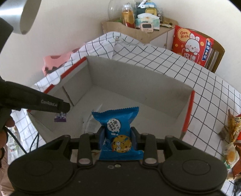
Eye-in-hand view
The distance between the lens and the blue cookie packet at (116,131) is 11.9 centimetres.
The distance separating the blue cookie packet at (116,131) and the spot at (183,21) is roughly 92.0 centimetres.
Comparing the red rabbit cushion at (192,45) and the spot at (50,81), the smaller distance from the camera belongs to the spot at (50,81).
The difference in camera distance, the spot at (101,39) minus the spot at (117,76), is 18.9 centimetres.
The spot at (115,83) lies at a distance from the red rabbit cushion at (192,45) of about 69.2 centimetres.
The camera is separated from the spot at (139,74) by 21.5 centimetres.
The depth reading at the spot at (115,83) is 27.5 centimetres.
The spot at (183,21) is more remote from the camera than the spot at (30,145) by 35.8 centimetres.
